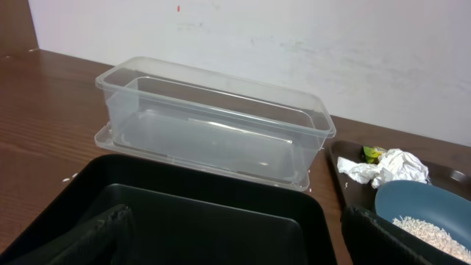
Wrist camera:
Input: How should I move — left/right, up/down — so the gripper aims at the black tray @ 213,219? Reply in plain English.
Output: Roughly 2.7 centimetres left and 14.2 centimetres down.
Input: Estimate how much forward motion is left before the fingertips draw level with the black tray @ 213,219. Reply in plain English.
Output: 13.6 centimetres more.
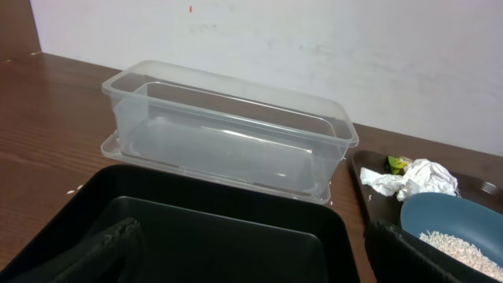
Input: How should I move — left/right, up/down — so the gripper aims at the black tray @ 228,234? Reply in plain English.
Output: Roughly 2.7 centimetres left and 14.2 centimetres down.
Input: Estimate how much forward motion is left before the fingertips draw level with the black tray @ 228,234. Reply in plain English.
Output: 13.6 centimetres more.
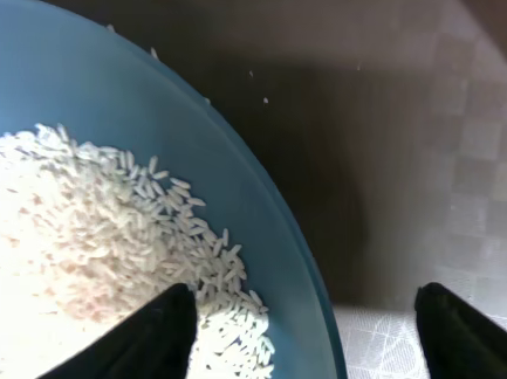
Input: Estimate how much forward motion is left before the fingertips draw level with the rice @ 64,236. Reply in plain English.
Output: 3.4 centimetres more.
